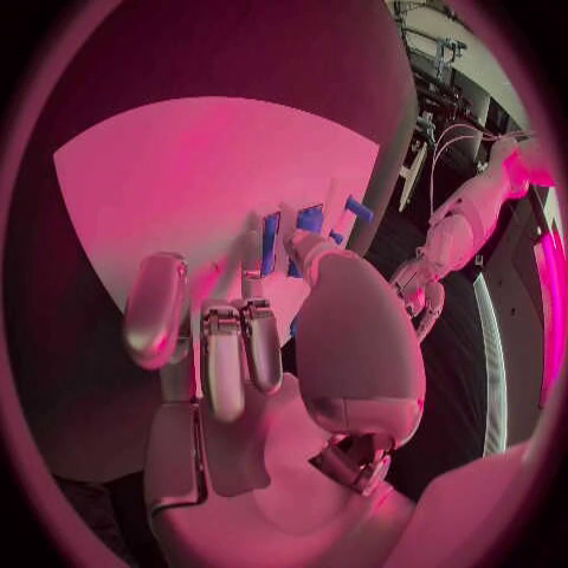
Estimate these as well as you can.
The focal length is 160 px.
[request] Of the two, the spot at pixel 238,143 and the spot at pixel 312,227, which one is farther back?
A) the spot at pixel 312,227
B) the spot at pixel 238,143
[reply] A) the spot at pixel 312,227
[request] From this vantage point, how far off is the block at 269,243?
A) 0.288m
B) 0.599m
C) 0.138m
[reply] C) 0.138m
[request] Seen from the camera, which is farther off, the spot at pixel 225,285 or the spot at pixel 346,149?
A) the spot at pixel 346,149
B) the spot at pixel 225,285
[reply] A) the spot at pixel 346,149
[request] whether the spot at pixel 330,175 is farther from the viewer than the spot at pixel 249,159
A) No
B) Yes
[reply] B) Yes
